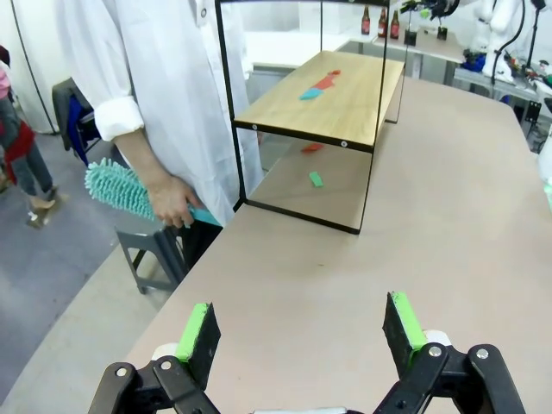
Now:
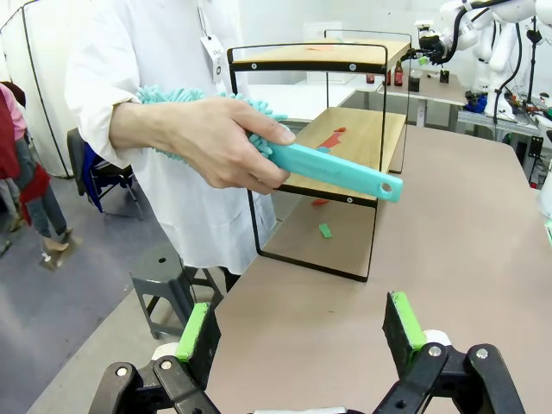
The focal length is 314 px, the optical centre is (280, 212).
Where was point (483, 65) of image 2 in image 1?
[483, 25]
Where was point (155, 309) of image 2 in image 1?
[141, 263]
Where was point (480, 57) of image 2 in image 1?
[481, 17]
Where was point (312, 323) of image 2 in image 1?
[301, 278]
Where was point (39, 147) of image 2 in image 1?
[24, 105]
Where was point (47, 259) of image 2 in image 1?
[34, 218]
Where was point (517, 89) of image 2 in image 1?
[516, 53]
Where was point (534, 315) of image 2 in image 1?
[534, 281]
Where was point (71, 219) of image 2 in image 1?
[57, 175]
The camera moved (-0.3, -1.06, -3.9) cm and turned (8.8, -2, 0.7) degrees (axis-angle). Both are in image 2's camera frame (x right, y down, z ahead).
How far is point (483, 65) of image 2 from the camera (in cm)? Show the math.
In image 1: (483, 25)
Lens distortion: too large to triangulate
Estimated depth ≈ 211.1 cm
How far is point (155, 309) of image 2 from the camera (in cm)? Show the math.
In image 1: (141, 263)
Lens distortion: too large to triangulate
Estimated depth ≈ 151.3 cm
